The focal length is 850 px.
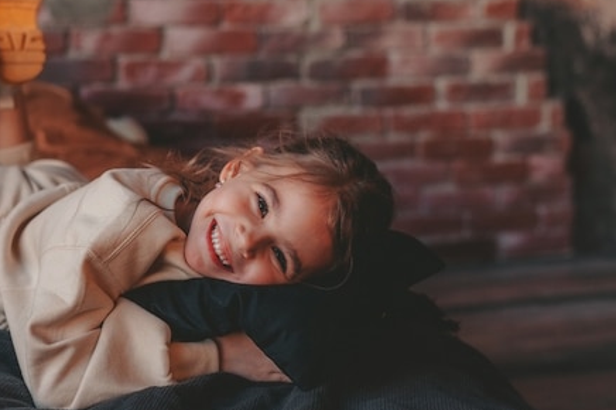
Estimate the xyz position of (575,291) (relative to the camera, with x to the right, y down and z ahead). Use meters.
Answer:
(0.72, 0.23, 2.33)

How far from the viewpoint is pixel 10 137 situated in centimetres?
164

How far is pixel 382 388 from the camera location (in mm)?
1080

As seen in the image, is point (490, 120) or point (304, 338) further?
point (490, 120)

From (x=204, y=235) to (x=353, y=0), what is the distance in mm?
1461

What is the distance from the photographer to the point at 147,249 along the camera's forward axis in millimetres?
1119

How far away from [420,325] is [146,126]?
4.17 ft

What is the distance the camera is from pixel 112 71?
230 centimetres

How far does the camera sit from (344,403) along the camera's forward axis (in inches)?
41.2

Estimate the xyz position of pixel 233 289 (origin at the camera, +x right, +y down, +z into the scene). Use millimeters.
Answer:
(-94, 107, 1087)

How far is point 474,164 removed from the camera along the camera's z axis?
257 cm

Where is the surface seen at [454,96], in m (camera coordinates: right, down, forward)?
(0.43, -0.32, 2.53)

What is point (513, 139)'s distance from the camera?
101 inches

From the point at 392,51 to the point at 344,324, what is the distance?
4.95ft

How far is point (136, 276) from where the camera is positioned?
1132mm

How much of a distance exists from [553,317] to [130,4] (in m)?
1.36

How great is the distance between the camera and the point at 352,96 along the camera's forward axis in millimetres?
2468

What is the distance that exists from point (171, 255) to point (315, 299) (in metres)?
0.23

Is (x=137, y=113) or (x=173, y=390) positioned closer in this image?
(x=173, y=390)

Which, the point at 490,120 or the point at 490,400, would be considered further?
the point at 490,120

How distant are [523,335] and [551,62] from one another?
0.97 meters
